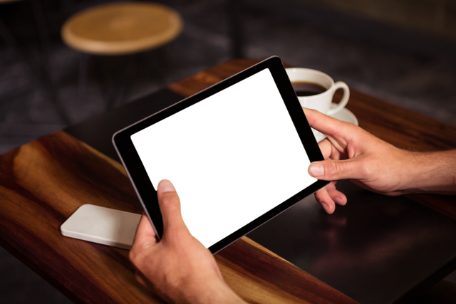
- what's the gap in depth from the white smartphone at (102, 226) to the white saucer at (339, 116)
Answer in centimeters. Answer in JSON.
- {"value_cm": 17}
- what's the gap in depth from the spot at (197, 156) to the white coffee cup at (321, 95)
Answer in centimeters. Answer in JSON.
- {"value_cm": 14}
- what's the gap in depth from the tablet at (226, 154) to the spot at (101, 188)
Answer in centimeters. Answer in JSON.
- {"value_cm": 13}
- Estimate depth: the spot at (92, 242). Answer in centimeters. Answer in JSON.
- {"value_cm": 81}
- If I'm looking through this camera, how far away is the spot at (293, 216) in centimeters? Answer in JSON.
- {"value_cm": 84}
